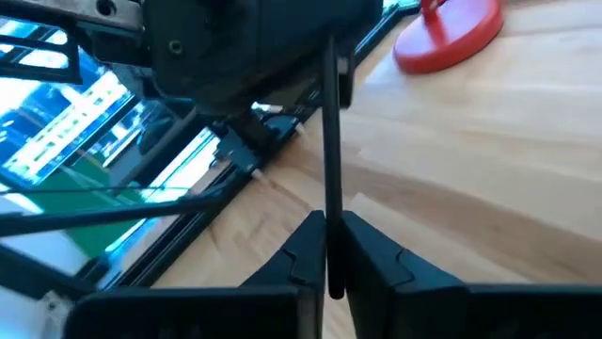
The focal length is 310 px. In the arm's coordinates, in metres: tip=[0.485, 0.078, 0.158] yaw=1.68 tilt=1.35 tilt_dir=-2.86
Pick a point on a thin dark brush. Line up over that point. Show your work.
Thin dark brush: at (329, 141)
Going straight down, the gripper lands: below the picture
Error right in the picture ≈ 0.015 m
Error up in the picture ≈ 0.008 m
Picture right, in the arm's axes = (cos(yaw), sin(yaw)) = (cos(1.68), sin(1.68)) = (-0.109, 0.994)
Picture up, in the arm's axes = (-sin(yaw), cos(yaw)) = (-0.994, -0.109)
Move = error right × picture right + error up × picture up = 0.015 × (-0.109, 0.994) + 0.008 × (-0.994, -0.109) = (-0.010, 0.014) m
New position = tip + move = (0.485, 0.078) + (-0.010, 0.014) = (0.475, 0.092) m
Distance to move = √((-0.010)² + 0.014²) = 0.017 m
Lined up to begin with (within 0.02 m)? 0.017 < 0.02, so yes
